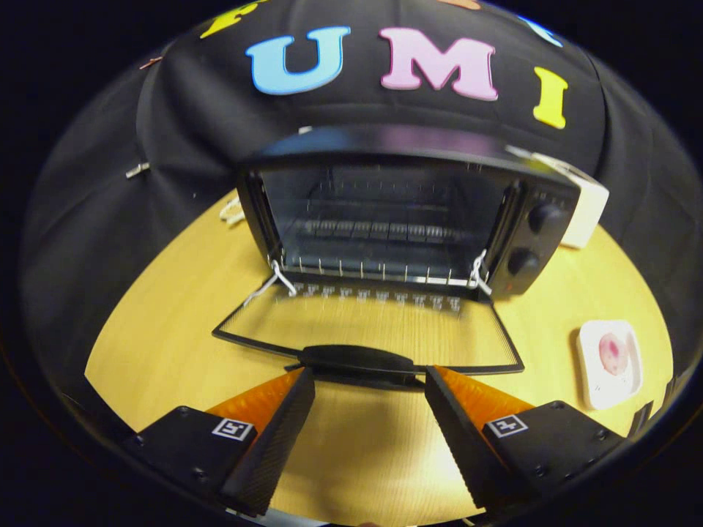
Measured from the camera, the wooden table seen at column 176, row 329 is 27.0 cm away.
In camera coordinates, pixel column 417, row 406 has a depth of 18.0 cm.
The distance from the camera to pixel column 244, row 274 is 35.3 cm.
Comparing pixel column 380, row 451 with pixel column 274, row 408, the object at greater depth is pixel column 380, row 451.
Of pixel column 509, row 422 and pixel column 406, row 400, the one sitting further away is pixel column 406, row 400.
Seen from the camera, pixel column 274, row 164 lies at a depth of 18.7 cm.
As the crow flies, the wooden table seen at column 176, row 329 to pixel column 274, row 408 is 28.7 cm.
